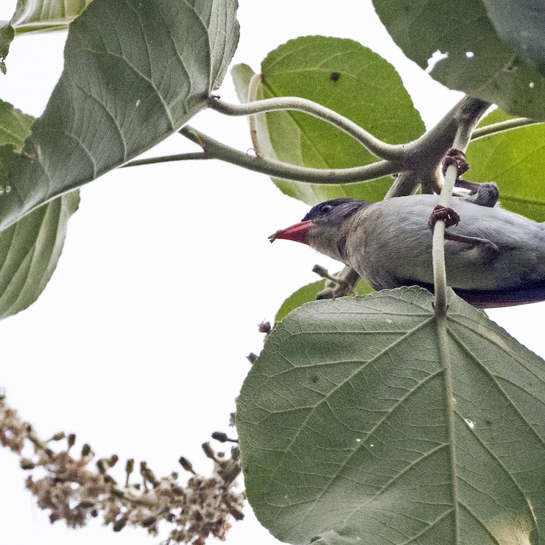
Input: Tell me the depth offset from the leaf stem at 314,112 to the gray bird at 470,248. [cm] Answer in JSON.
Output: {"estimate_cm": 16}
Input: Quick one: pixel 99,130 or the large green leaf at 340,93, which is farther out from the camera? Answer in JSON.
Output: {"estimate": "large green leaf at 340,93"}
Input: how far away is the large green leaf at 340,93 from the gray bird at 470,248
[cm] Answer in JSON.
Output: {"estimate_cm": 12}
